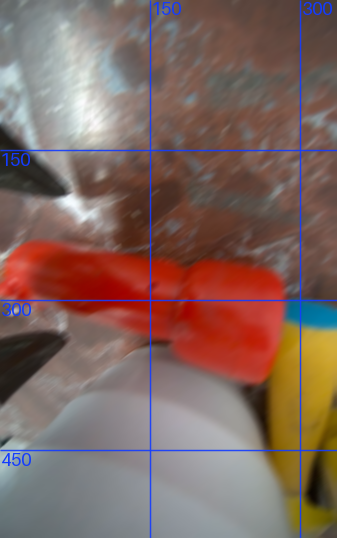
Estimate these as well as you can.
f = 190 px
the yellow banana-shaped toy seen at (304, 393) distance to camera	8 centimetres
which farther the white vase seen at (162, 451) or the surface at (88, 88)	the surface at (88, 88)
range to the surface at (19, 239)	13 centimetres
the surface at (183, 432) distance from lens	7 centimetres
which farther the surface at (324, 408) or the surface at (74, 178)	the surface at (74, 178)
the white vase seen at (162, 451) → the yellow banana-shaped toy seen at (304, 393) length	6 centimetres
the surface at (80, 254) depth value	8 centimetres
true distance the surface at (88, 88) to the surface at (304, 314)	14 centimetres
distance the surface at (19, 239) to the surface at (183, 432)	14 centimetres
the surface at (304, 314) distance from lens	8 centimetres
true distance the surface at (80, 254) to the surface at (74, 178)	5 centimetres
